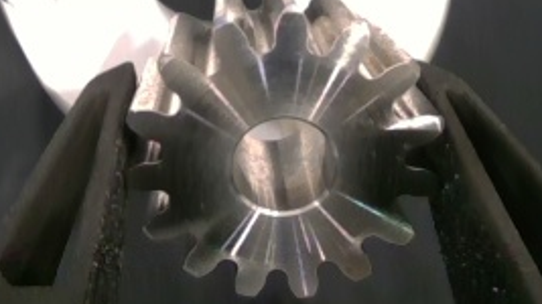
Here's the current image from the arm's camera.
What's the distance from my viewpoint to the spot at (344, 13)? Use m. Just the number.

0.108

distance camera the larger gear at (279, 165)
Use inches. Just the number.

4.2

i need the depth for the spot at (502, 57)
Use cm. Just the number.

21.9

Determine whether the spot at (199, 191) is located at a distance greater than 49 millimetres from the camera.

yes

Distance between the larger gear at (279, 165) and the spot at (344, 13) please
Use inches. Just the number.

1.1

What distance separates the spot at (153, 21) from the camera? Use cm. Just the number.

19.9

